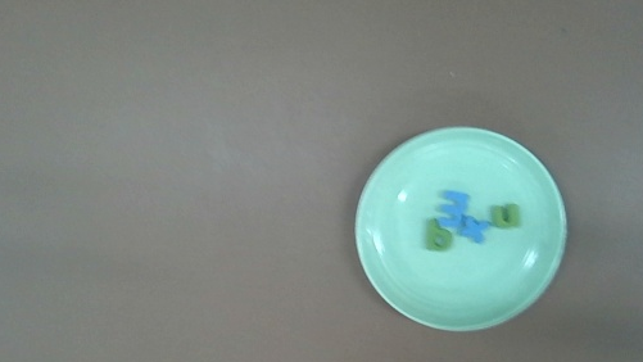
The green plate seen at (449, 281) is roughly 0.202 m across.
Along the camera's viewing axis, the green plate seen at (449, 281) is 0.520 m out.
